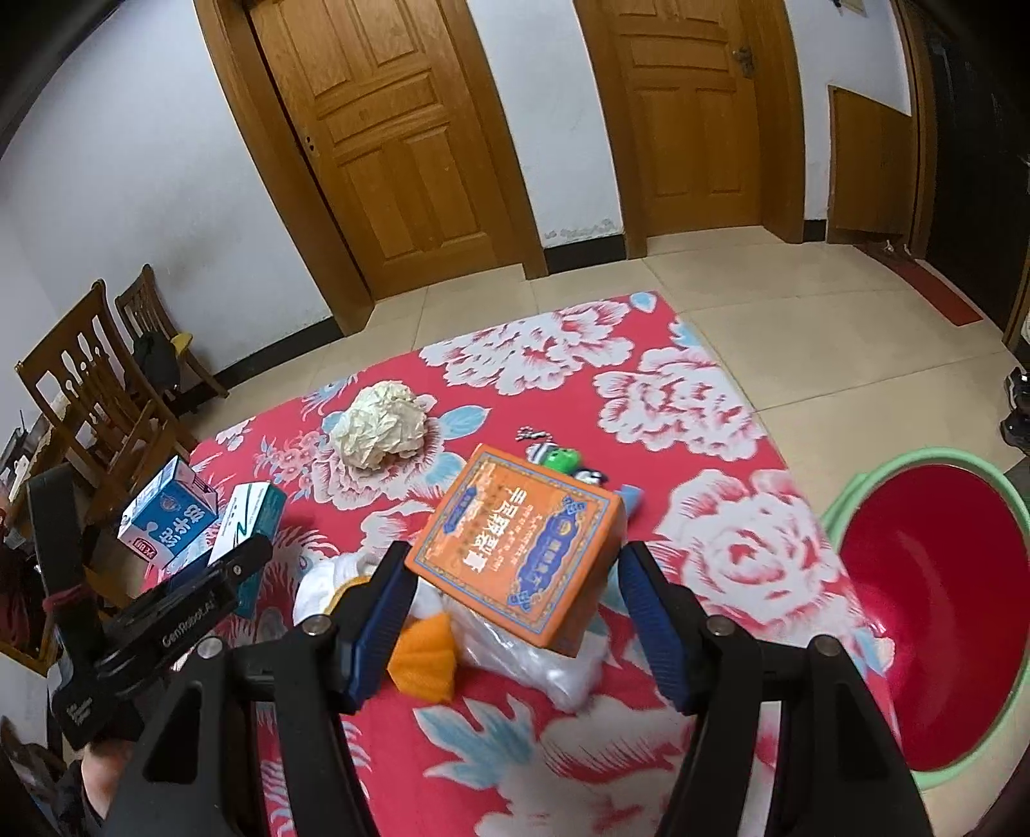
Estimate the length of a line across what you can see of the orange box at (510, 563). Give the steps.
Physical size ~ 4.2 cm
Opposite edges: (486, 618), (552, 470)
Apparent size = sqrt((552 - 486)**2 + (618 - 470)**2) = 162 px
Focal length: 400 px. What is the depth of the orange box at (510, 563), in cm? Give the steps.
Depth = focal length * physical size / apparent size = 400 * 4.2 / 162 = 10.4 cm
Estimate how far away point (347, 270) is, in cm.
165.2
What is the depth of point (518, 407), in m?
0.276
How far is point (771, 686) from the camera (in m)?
0.057
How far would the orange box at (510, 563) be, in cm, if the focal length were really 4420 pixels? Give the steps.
Depth = focal length * physical size / apparent size = 4420 * 4.2 / 162 = 114.6 cm
